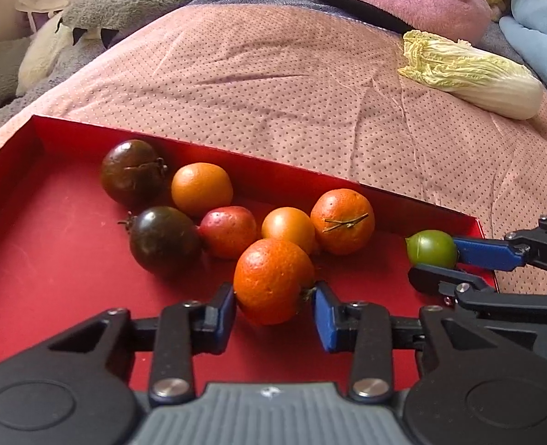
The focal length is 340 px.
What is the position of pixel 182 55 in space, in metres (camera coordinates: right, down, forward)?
(-0.093, -0.168, 0.309)

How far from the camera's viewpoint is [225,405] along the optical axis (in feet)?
0.19

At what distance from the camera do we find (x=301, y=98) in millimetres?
303

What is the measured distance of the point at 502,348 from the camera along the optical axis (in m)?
0.07

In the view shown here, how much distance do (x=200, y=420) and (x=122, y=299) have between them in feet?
0.43

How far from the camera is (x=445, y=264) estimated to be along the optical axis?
0.19 m

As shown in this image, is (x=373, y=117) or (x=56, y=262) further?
(x=373, y=117)

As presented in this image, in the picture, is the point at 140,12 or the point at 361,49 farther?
the point at 140,12

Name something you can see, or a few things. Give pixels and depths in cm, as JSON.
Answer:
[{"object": "shallow red cardboard tray", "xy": [37, 272], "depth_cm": 16.2}]

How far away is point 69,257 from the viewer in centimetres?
17.2

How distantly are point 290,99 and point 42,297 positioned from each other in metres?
0.26

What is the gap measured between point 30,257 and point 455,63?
18.26 inches

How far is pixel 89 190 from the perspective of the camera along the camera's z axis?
202 mm

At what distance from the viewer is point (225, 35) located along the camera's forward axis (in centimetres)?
34.3

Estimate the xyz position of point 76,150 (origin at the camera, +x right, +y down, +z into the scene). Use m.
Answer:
(-0.140, -0.050, 0.211)

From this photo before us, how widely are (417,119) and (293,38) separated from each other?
0.18 m

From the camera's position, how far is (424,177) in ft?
0.89
